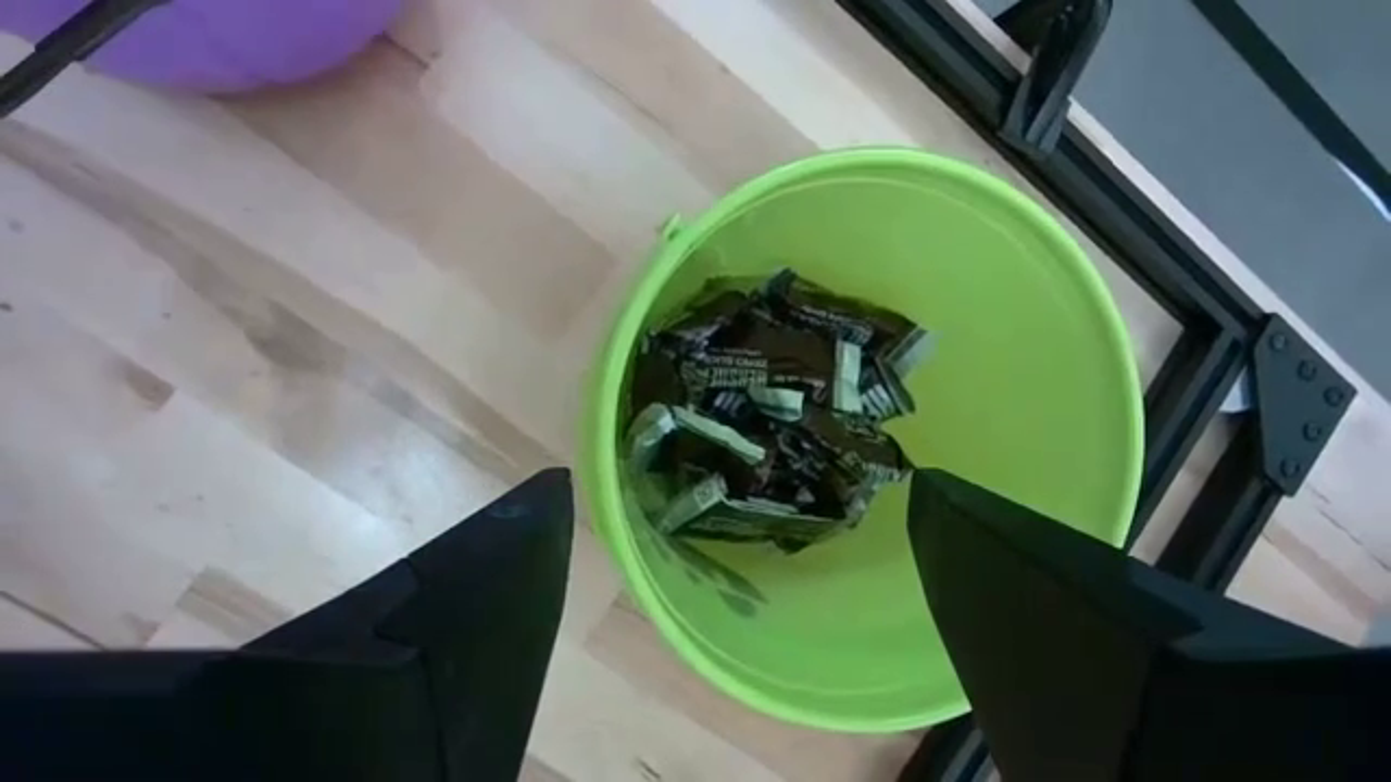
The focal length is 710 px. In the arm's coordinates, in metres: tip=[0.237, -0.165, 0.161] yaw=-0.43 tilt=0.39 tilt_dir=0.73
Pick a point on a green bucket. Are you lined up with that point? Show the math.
Green bucket: at (1044, 372)
Going straight down, the gripper lands at: (656, 439)
Offset right in the picture ≈ 0.111 m
Offset up in the picture ≈ 0.022 m
Picture right, in the arm's axes = (cos(yaw), sin(yaw)) = (cos(-0.43), sin(-0.43)) = (0.909, -0.417)
Picture up, in the arm's axes = (-sin(yaw), cos(yaw)) = (0.417, 0.909)
Move = offset right * picture right + offset up * picture up = 0.111 * (0.909, -0.417) + 0.022 * (0.417, 0.909) = (0.110, -0.026) m
Target = tip + move = (0.237, -0.165) + (0.110, -0.026) = (0.347, -0.191) m
Distance to move = sqrt(0.110^2 + (-0.026)^2) = 0.113 m
Lined up (within 0.02 m)? 0.113 >= 0.02, so no
